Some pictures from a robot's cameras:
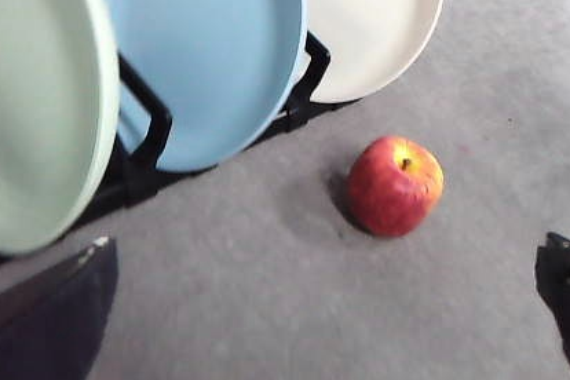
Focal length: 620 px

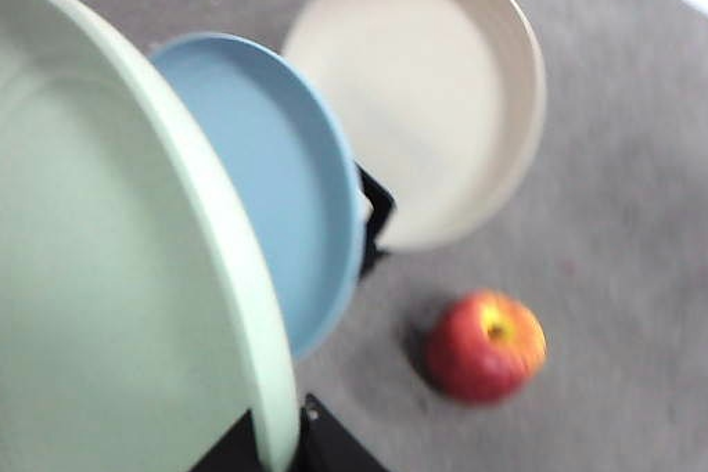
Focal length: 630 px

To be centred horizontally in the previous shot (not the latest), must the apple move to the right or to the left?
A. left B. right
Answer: A
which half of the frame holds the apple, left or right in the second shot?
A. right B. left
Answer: A
